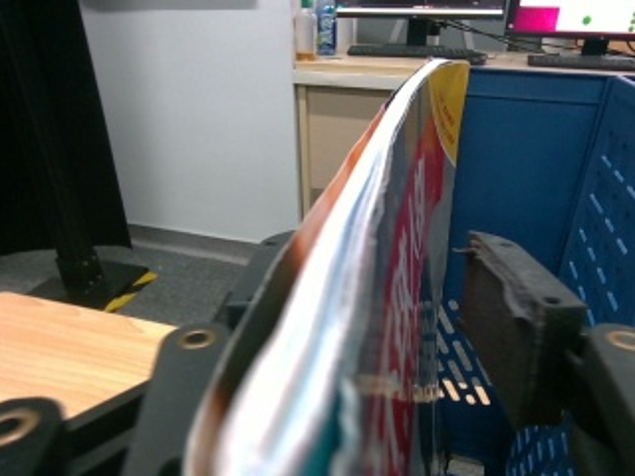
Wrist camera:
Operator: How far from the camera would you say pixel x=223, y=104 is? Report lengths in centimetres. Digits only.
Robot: 143
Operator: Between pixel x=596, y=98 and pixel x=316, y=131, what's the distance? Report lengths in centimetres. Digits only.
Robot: 125
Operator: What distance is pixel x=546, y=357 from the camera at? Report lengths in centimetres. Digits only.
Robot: 7
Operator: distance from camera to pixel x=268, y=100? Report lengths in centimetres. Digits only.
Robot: 138
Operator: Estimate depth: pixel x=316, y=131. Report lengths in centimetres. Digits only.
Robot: 140
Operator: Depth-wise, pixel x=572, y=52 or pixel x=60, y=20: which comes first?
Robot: pixel x=60, y=20
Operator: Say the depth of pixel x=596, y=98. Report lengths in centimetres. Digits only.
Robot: 19
